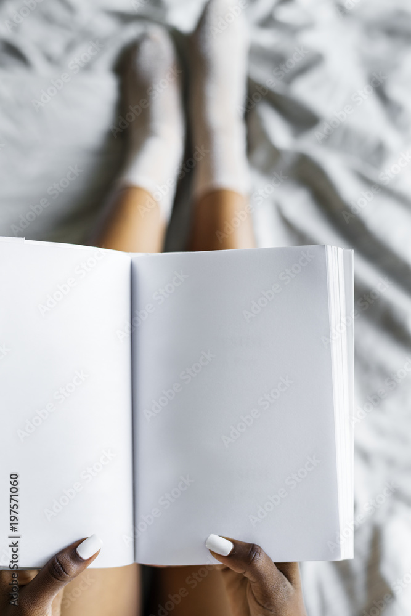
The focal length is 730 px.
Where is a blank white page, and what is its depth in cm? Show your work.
Pixel: (232, 403)
Endpoints: (230, 251), (240, 539)
Size in the image = √((240 − 230)² + (539 − 251)²) = 288 px
Physical size ≈ 19.5 cm
Depth = focal length × physical size ÷ size in the image = 730 × 19.5 ÷ 288 = 49.4 cm
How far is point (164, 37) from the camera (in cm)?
69.9
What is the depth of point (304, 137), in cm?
66.5
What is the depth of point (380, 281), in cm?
62.8
